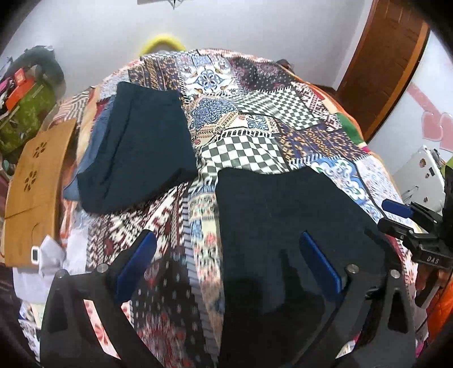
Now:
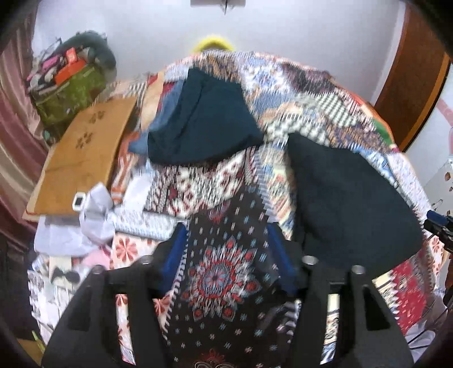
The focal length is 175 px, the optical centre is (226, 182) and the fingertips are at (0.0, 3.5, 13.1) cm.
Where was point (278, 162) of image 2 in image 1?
[207, 213]
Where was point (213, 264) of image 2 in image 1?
[154, 332]
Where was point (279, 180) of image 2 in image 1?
[210, 240]
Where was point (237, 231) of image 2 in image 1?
[167, 306]
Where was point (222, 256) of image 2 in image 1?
[159, 326]
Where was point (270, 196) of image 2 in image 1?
[198, 267]
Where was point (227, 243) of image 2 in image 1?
[161, 314]
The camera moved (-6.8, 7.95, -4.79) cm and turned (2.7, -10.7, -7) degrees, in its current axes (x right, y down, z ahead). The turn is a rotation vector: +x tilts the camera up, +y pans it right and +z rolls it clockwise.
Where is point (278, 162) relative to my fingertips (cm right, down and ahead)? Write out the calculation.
In image 1: (207, 213)
Lens distortion: small
Without the rotation = (207, 213) rotated by (-2.7, 10.7, 7) degrees = (236, 221)
Shift in y = 221 - 162 = 59 px
Pixels from centre = 221 - 182 = 39 px
Depth = (focal length * move down - pixels from centre * move ahead) / shift = (175 * 7.95 - 39 * (-4.79)) / 59 = (1391.25 - (-186.81)) / 59 = 1578.06 / 59 = 26.7 cm
Right of the camera ~ 8.1 cm
Down from the camera ~ -3.2 cm
Offset = (right, down, depth) - fingertips = (8.1, -3.2, 26.7) - (0.0, 3.5, 13.1) = (8.1, -6.7, 13.6) cm
Would the fingertips close on that exact spot? no
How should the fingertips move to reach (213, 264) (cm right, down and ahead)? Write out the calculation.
In image 1: (154, 332)
Lens distortion: too large to triangulate
Depth by eye ~ 17.3 cm
Right of the camera ~ -1.5 cm
Down from the camera ~ 8.9 cm
Offset = (right, down, depth) - fingertips = (-1.5, 8.9, 17.3) - (0.0, 3.5, 13.1) = (-1.5, 5.4, 4.2) cm
Would the fingertips close on that exact spot? no
